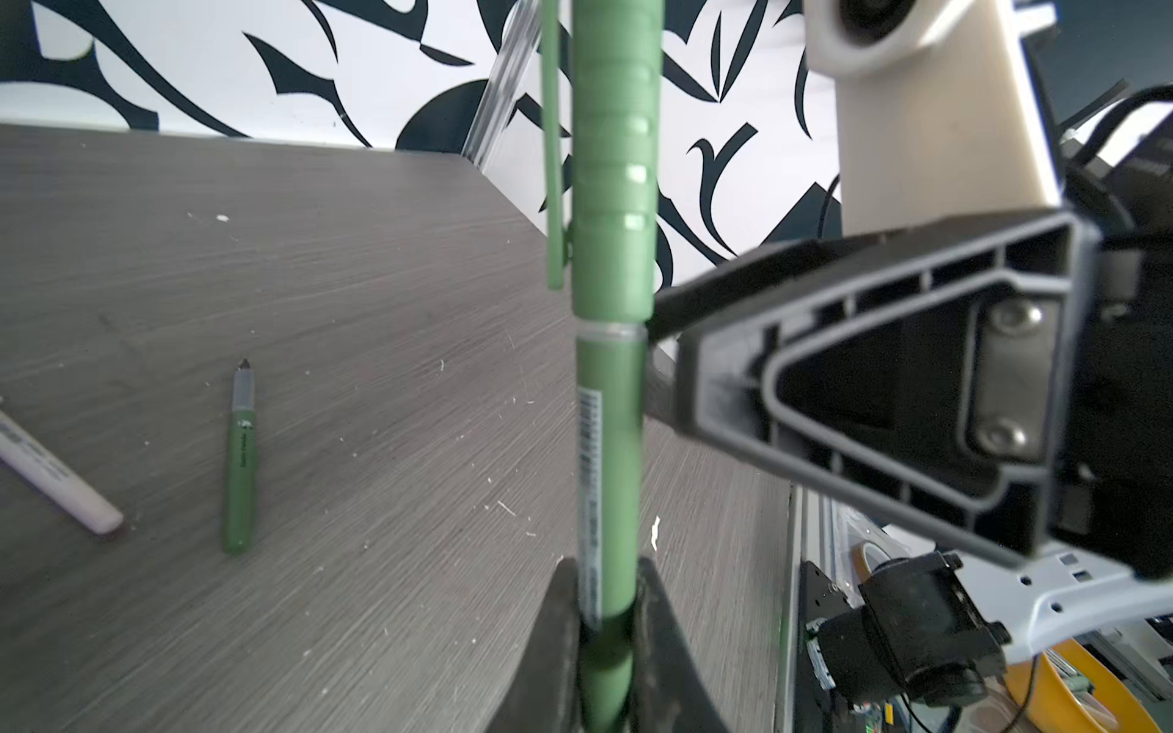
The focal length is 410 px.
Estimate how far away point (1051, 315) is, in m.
0.07
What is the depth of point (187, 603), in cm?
19.7
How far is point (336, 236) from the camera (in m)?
0.41
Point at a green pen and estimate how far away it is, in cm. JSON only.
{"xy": [242, 429], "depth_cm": 25.0}
